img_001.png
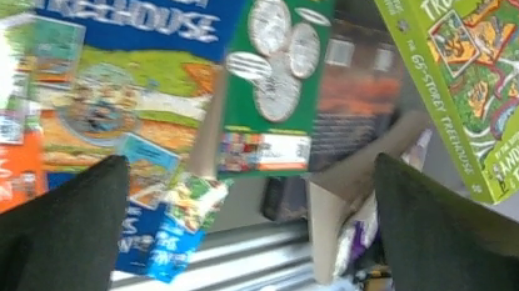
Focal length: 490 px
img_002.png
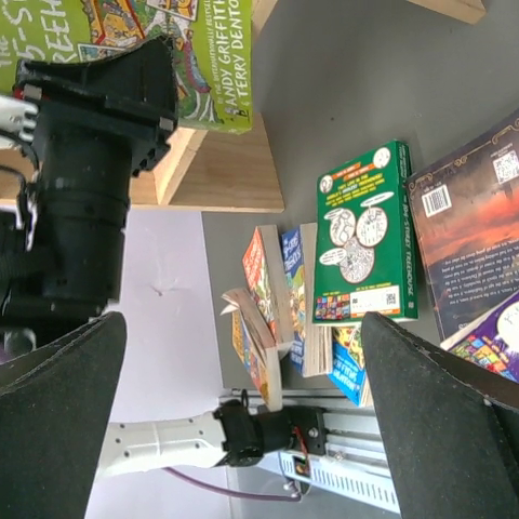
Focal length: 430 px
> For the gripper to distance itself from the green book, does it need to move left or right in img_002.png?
left
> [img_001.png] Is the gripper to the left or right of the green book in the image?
left
